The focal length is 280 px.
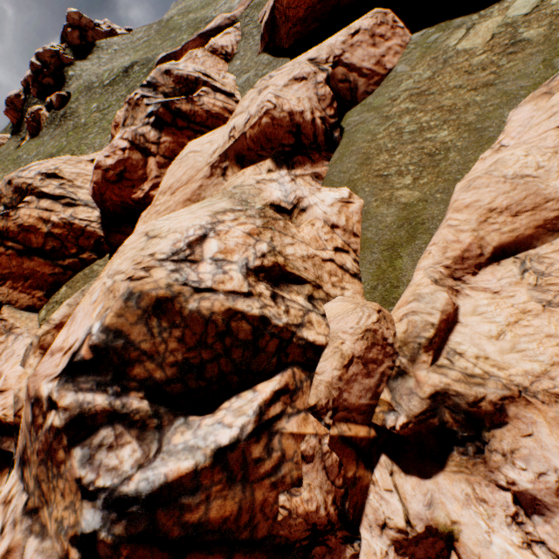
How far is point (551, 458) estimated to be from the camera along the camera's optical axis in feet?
19.2

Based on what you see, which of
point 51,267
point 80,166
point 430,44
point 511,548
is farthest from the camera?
point 80,166

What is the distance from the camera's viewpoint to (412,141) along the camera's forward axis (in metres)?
13.8

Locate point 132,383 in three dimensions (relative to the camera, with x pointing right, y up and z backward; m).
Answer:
(-3.81, -2.70, -7.23)

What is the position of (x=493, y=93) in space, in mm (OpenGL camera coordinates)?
(10004, 8695, -13094)

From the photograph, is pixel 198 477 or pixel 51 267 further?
pixel 51 267

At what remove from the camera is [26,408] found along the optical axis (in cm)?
768

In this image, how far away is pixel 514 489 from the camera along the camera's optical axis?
6.13 meters

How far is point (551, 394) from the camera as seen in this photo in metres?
6.18

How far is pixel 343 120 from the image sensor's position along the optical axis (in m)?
17.1

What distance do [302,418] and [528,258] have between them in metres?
7.58

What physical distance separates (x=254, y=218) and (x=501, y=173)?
26.2 feet

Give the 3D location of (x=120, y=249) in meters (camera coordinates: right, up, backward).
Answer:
(-5.80, 1.10, -10.23)

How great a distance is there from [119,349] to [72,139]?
52.5m

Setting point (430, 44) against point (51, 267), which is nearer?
point (430, 44)

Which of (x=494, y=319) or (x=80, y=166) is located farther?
(x=80, y=166)

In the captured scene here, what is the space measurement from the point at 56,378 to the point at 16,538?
3.73 m

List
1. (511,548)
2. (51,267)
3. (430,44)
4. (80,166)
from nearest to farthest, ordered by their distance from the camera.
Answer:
(511,548), (430,44), (51,267), (80,166)

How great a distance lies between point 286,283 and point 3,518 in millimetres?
9677

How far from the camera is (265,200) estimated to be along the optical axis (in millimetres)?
13023

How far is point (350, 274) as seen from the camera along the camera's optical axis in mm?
11320

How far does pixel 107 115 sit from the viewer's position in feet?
144

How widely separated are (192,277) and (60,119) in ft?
211
